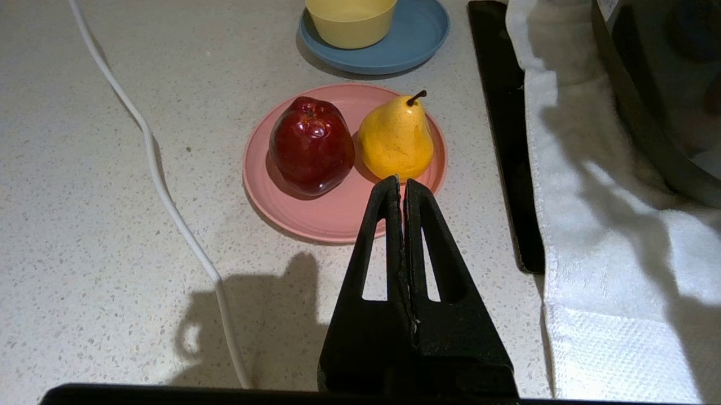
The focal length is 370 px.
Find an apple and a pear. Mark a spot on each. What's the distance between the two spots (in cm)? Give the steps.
Apple: at (311, 141), depth ≈ 30.2 cm
Pear: at (394, 135), depth ≈ 32.0 cm
Gap in the image plane ≈ 7.0 cm
Depth gap = 32.0 − 30.2 = 1.8 cm
Total distance = √(gap in the image plane² + depth gap²) = √(7.0² + 1.8²) = 7.2 cm
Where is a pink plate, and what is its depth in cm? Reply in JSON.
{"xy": [324, 218], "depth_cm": 35.2}
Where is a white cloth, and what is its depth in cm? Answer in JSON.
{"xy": [632, 239], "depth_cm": 33.0}
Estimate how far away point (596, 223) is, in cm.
34.5
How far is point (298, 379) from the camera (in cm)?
28.1
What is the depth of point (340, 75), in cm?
48.2
